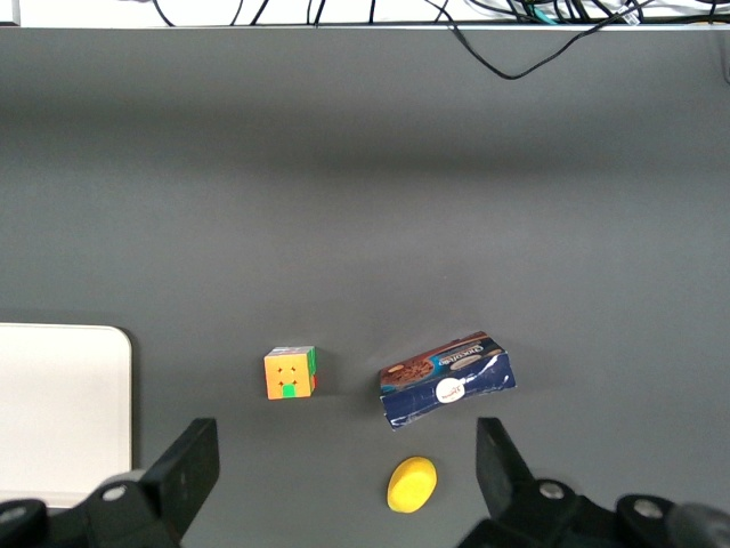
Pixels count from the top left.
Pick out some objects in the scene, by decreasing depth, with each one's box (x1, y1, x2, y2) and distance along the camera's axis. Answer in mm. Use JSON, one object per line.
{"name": "yellow lemon", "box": [388, 457, 437, 513], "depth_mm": 613}
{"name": "colorful puzzle cube", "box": [265, 346, 316, 400], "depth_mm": 571}

